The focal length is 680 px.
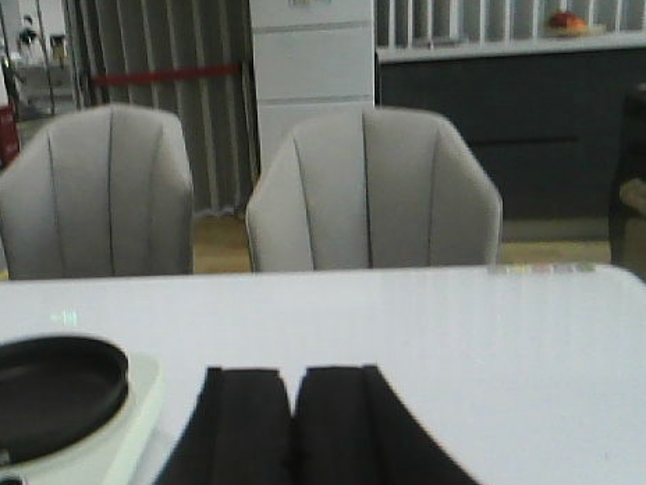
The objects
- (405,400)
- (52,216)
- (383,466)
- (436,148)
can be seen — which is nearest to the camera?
(383,466)

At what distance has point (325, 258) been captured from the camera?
1359 mm

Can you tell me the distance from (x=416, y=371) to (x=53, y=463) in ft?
1.165

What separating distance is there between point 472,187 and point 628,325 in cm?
53.8

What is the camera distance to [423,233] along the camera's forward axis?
134.2 centimetres

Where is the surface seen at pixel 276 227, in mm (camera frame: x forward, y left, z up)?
(1295, 89, 28)

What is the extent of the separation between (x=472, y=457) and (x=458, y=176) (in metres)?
0.799

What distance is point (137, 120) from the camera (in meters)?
1.605

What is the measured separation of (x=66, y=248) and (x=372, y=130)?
820 millimetres

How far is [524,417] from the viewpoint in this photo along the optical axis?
0.599 m

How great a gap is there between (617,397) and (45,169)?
4.542 feet

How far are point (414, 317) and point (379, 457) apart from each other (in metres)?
0.716

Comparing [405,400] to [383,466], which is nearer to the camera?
[383,466]

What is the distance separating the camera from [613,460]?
21.25 inches

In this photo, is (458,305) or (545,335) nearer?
(545,335)

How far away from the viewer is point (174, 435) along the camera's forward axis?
0.582m

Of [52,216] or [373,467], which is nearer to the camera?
[373,467]

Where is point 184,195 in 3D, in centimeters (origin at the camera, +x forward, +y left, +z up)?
(153.1, 31.3, 10.5)

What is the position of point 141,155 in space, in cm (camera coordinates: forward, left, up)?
(160.1, 43.1, 20.6)

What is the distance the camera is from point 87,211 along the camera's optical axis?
1642 millimetres

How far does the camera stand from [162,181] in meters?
1.566

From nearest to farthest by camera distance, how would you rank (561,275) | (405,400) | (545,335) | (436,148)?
(405,400)
(545,335)
(561,275)
(436,148)

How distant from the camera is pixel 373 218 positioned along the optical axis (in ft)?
4.518
